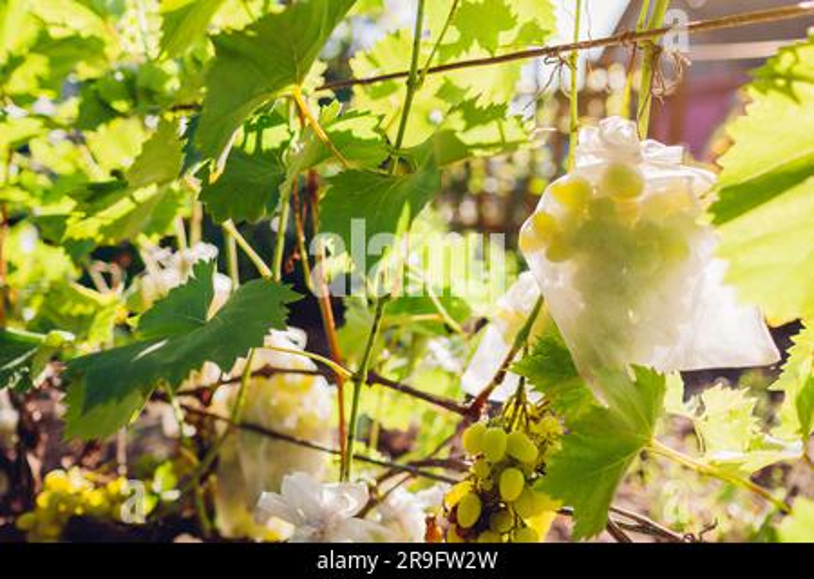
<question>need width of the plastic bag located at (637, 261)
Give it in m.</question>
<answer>approximately 0.189 m</answer>
